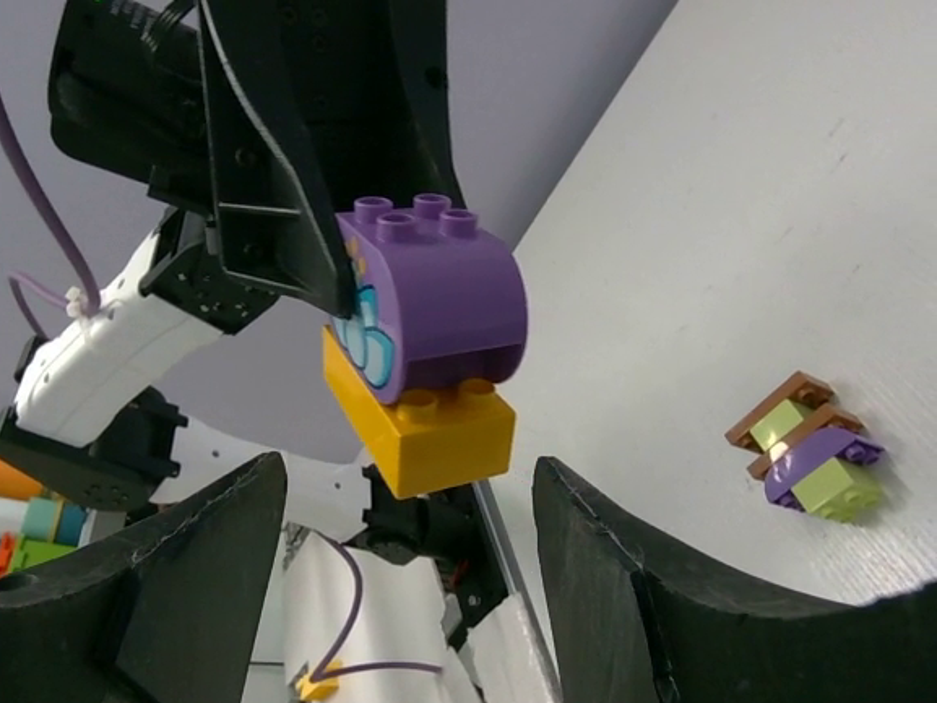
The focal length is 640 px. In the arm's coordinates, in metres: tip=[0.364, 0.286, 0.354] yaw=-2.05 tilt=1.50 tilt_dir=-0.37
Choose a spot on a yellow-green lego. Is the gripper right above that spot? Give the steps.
Yellow-green lego: at (837, 491)
Where the gripper would land: (407, 465)
Offset right in the image: about -0.039 m, ignoring height (the point only appears right of the landing spot because of the viewpoint)
Offset up in the image: about 0.075 m, ignoring height (the point only appears below the landing spot because of the viewpoint)
Image right, in the arm's axes = (cos(yaw), sin(yaw)) = (cos(-2.05), sin(-2.05)) = (-0.461, -0.887)
Image up, in the arm's axes = (-sin(yaw), cos(yaw)) = (0.887, -0.461)
Move = offset right * image right + offset up * image up = -0.039 * (-0.461, -0.887) + 0.075 * (0.887, -0.461) = (0.085, 0.000) m
New position = tip + move = (0.364, 0.286) + (0.085, 0.000) = (0.449, 0.286) m
Length of the move = sqrt(0.085^2 + 0.000^2) = 0.085 m
Lined up (within 0.02 m)? 0.085 >= 0.02, so no
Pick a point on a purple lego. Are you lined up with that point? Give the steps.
Purple lego: at (440, 320)
Where the gripper would land: (407, 465)
Offset right in the image: about 0.029 m
Offset up in the image: about 0.021 m
Image right, in the arm's axes = (cos(yaw), sin(yaw)) = (cos(-2.05), sin(-2.05)) = (-0.461, -0.887)
Image up, in the arm's axes = (-sin(yaw), cos(yaw)) = (0.887, -0.461)
Move = offset right * image right + offset up * image up = 0.029 * (-0.461, -0.887) + 0.021 * (0.887, -0.461) = (0.005, -0.035) m
New position = tip + move = (0.364, 0.286) + (0.005, -0.035) = (0.369, 0.251) m
Length of the move = sqrt(0.005^2 + (-0.035)^2) = 0.035 m
Lined up (within 0.02 m)? 0.035 >= 0.02, so no
